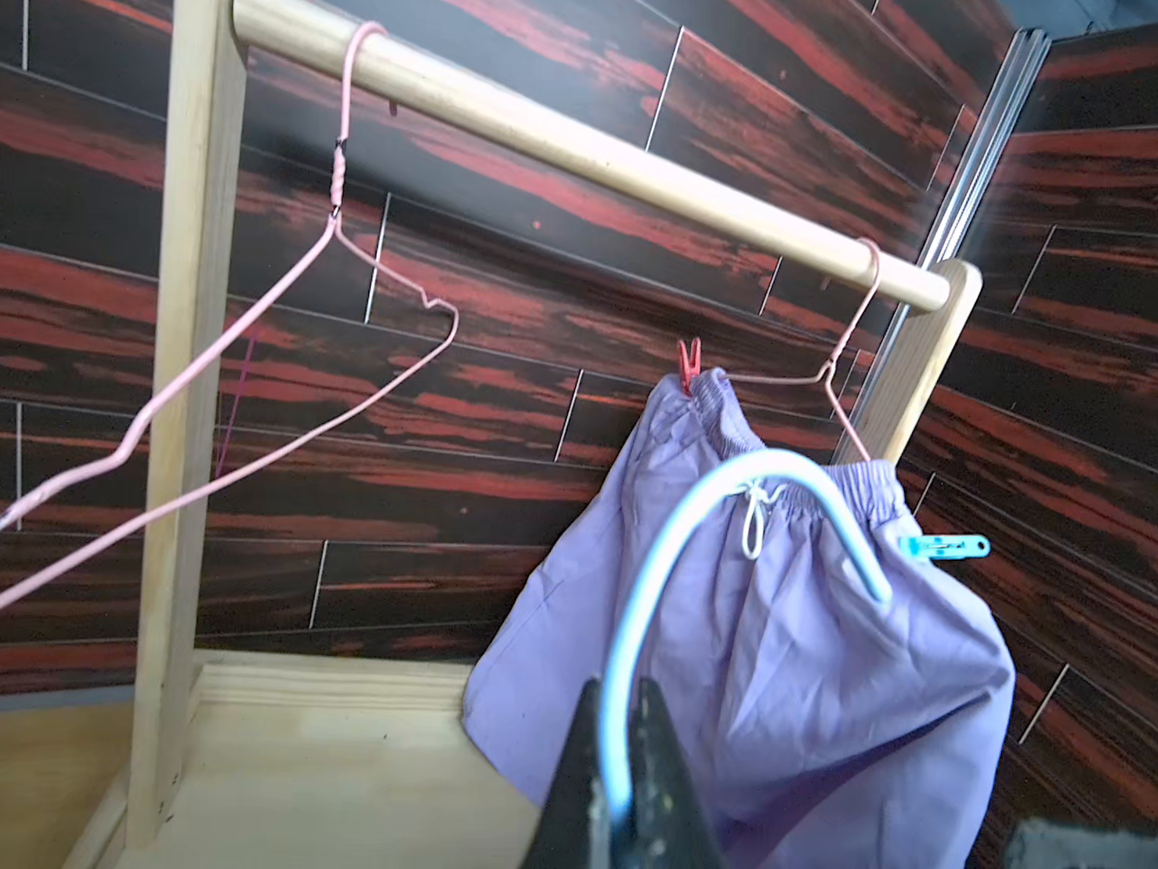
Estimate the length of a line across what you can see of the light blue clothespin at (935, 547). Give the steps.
Actual size ≈ 6.1 cm
Opposite edges: (899, 547), (991, 547)
Size in the image = 991 - 899 = 92 px
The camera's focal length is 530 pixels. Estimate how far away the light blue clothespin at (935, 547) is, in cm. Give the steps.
Depth = focal length · actual size / size in the image = 530 · 6.1 / 92 = 35.1 cm
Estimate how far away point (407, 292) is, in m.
0.488
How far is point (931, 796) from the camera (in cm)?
30.8
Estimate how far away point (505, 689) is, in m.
0.548
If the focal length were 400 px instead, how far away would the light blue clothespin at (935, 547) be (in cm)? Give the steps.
Depth = focal length · actual size / size in the image = 400 · 6.1 / 92 = 26.5 cm
